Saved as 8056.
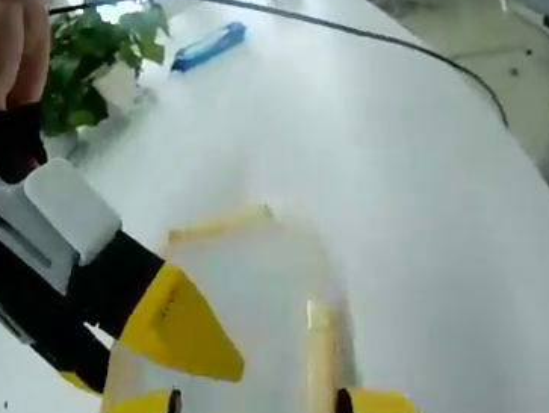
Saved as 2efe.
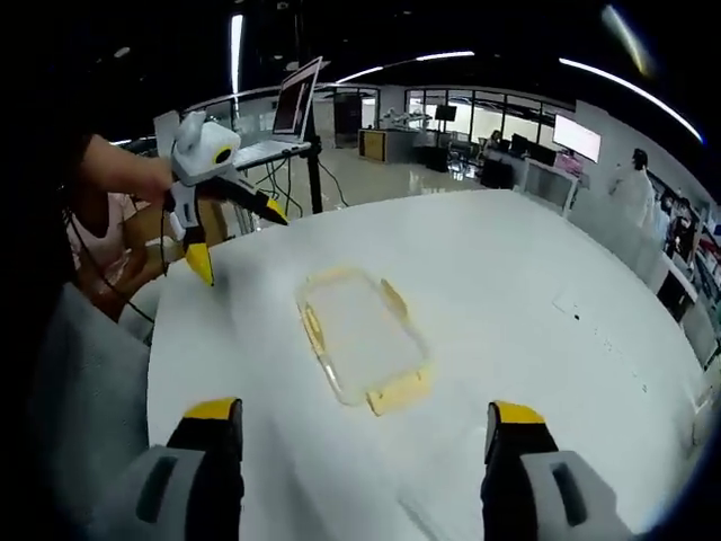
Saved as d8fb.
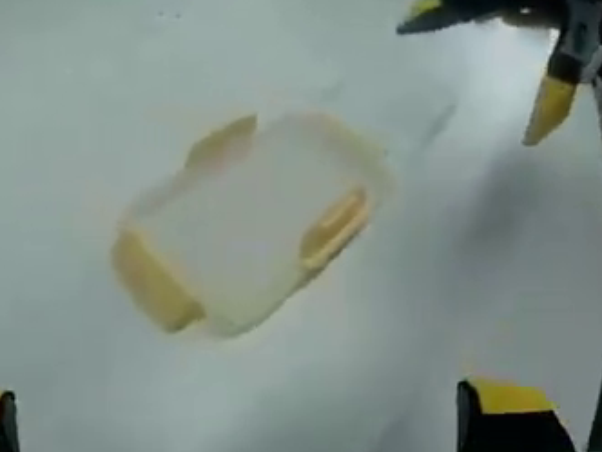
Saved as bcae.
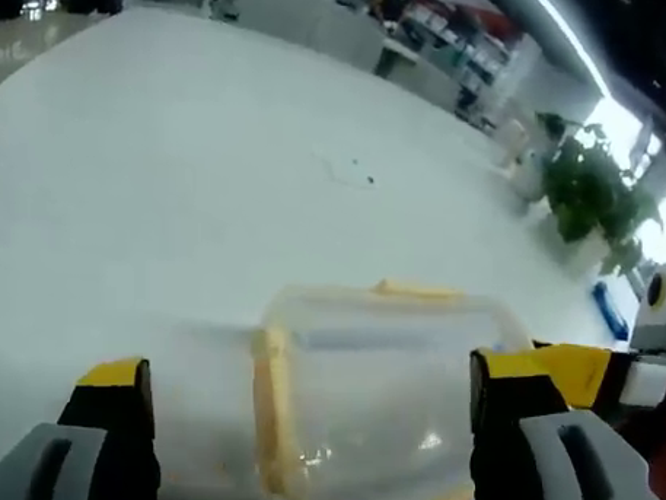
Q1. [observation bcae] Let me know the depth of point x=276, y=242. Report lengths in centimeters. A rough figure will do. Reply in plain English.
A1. 24cm from the camera.

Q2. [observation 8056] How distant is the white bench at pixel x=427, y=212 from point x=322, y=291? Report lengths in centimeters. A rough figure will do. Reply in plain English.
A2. That's roughly 9cm.

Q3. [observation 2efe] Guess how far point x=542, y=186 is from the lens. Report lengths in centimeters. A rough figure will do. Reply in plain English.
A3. The depth is 128cm.

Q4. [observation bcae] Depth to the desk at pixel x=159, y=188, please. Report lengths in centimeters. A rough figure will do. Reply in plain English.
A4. Estimated at 22cm.

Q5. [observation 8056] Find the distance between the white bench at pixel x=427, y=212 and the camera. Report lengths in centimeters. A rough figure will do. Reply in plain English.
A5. Roughly 21cm from the viewpoint.

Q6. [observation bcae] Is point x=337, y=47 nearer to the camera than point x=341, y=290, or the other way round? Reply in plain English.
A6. Going with point x=341, y=290.

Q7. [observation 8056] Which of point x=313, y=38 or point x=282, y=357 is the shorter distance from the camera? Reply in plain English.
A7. The closer one is point x=282, y=357.

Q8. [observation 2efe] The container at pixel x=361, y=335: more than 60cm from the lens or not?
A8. No

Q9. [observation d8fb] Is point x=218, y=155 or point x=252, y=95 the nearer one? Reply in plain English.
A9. Point x=218, y=155 is closer to the camera.

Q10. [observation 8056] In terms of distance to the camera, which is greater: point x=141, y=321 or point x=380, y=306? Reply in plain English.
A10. Point x=380, y=306 lies farther out.

